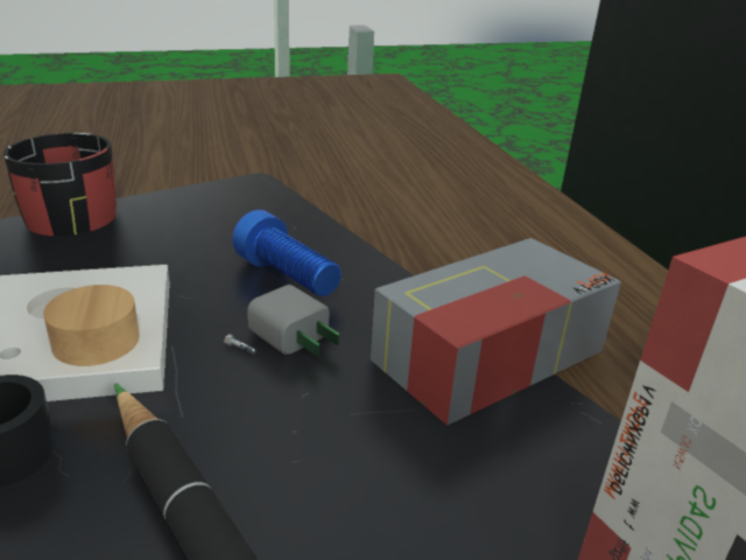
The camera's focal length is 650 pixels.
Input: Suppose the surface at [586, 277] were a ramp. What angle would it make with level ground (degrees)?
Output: 0°.
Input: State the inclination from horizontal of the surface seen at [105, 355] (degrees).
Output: 90°.
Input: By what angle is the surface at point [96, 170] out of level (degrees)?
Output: 89°.
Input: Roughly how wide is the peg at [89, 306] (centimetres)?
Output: 3.9 cm.
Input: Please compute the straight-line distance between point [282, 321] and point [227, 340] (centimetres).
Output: 3.1 cm.
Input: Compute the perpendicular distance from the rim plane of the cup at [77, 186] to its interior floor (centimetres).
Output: 4.3 cm.
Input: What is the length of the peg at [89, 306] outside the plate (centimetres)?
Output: 1.9 cm.
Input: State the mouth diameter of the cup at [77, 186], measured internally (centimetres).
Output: 6.1 cm.
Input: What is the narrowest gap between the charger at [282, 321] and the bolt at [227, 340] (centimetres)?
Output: 0.8 cm.
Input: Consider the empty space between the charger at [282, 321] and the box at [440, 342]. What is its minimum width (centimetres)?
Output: 1.5 cm.
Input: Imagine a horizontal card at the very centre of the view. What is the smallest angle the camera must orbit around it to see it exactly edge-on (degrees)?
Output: 29°.
